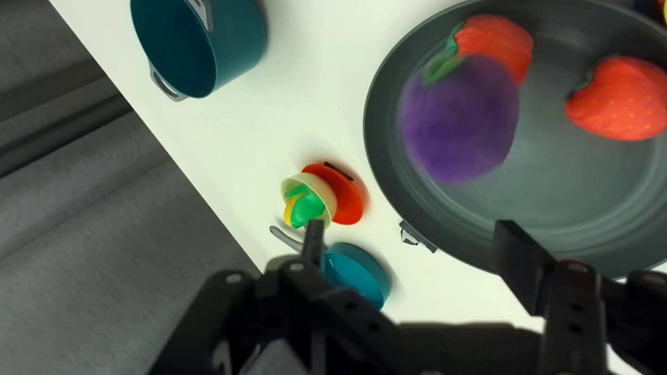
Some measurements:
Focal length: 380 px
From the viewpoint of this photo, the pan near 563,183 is 315 millimetres away.
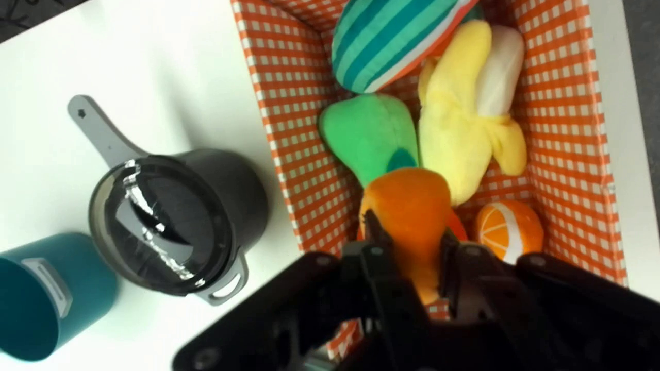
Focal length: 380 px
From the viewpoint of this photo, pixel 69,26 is 369 millimetres away.
